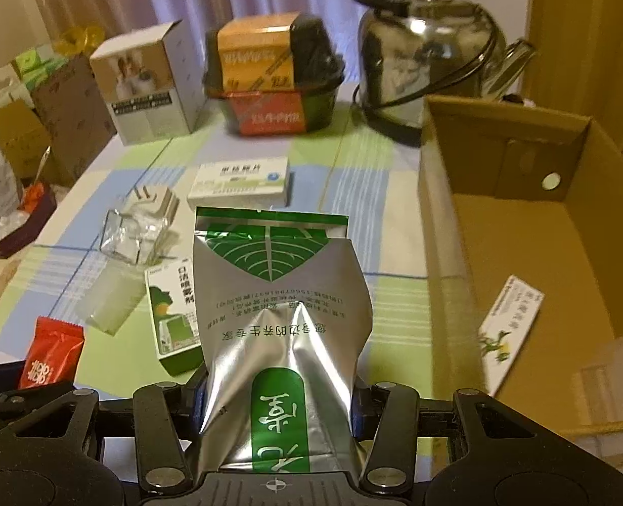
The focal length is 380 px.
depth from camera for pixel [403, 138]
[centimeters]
51.2 cm.
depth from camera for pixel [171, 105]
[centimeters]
55.0 cm.
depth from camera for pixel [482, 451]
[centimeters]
6.2 cm.
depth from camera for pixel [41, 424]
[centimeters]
6.1 cm.
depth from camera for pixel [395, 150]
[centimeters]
51.4 cm.
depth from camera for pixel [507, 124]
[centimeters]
35.7 cm.
